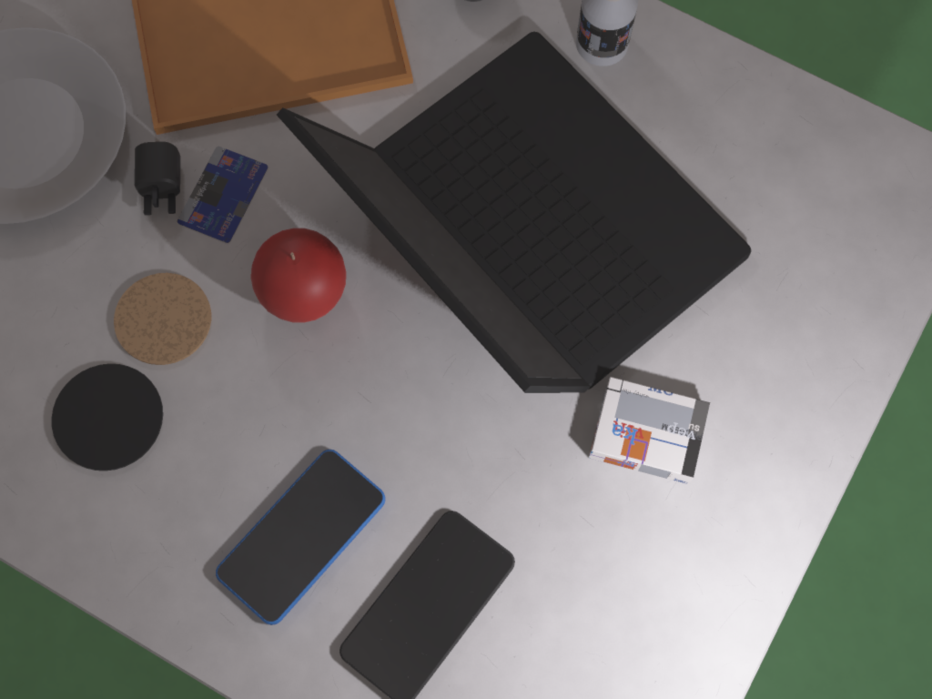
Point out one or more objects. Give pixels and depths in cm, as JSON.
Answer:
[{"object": "phone", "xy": [427, 607], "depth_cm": 108.3}, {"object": "box", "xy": [650, 430], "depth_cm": 111.2}]

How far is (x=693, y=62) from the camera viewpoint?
49.52 inches

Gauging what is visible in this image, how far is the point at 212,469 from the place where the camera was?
1128 mm

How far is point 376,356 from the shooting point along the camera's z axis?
45.73 inches

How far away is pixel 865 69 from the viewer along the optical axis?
2.083m

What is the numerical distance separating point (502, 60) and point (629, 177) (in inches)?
6.65

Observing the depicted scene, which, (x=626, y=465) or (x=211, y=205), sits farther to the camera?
(x=211, y=205)

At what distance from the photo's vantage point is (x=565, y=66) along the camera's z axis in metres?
1.242

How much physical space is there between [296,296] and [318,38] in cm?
29.7

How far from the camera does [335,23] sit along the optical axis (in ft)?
4.156

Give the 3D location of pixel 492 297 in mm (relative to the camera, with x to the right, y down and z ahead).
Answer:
(23, -44, 1106)

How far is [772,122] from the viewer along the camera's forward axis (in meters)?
1.238

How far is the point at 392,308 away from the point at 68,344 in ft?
0.951

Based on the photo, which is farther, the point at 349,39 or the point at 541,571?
the point at 349,39

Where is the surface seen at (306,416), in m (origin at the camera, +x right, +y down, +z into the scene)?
(-0.140, 0.059, 1.144)

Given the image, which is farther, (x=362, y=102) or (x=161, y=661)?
(x=161, y=661)

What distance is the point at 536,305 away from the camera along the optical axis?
1.164 meters

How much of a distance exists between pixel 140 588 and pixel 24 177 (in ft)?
1.318
